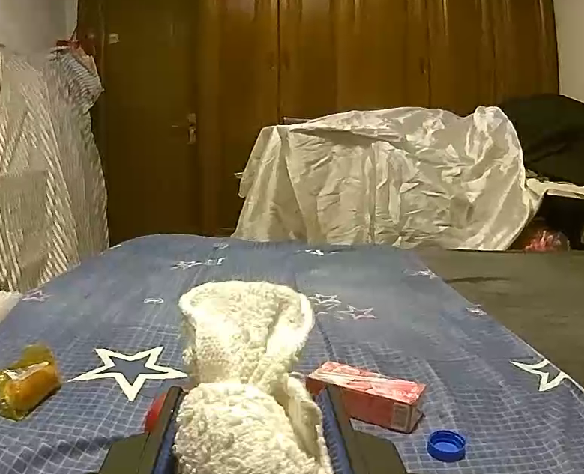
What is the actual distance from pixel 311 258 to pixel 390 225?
1.863 ft

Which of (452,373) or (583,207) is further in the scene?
(583,207)

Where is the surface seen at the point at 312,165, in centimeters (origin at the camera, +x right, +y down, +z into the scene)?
(7.8, -26.4, 168.2)

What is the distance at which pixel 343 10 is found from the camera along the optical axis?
2.092 metres

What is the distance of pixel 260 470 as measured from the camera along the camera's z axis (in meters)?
0.085

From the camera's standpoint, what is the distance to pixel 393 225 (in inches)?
65.49

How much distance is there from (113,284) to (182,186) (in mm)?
1904

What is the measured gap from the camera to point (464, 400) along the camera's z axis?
0.501m

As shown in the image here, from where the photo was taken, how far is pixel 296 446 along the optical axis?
0.092 meters

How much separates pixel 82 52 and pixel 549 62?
2663 millimetres

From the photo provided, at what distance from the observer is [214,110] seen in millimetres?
2167

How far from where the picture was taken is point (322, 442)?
0.101m

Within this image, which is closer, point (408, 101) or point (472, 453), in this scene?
point (472, 453)

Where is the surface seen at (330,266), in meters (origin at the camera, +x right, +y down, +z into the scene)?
(0.096, 0.073, 1.130)

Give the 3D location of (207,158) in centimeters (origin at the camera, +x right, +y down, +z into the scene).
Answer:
(-40.4, -38.5, 219.7)

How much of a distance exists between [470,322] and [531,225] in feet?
3.069

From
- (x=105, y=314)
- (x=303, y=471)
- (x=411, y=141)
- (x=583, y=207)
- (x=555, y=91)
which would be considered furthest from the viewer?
(x=555, y=91)

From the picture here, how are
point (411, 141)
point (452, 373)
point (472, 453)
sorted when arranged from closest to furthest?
point (472, 453), point (452, 373), point (411, 141)

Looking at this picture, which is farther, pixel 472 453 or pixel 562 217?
pixel 562 217

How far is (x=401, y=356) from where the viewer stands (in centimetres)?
63.0

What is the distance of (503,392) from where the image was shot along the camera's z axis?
0.517 metres

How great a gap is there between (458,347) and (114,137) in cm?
251.3

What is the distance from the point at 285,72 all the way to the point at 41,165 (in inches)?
47.04
